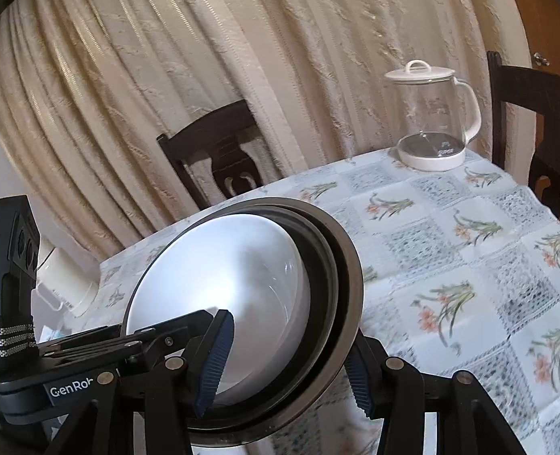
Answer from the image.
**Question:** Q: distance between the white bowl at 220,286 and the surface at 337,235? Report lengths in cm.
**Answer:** 9.0

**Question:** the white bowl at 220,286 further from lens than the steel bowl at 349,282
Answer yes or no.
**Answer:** yes

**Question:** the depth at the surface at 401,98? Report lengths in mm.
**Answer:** 393

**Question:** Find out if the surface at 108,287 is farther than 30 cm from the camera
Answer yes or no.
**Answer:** yes

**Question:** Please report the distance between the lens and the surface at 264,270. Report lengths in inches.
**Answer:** 6.1

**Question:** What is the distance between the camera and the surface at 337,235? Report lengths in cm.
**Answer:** 12.9

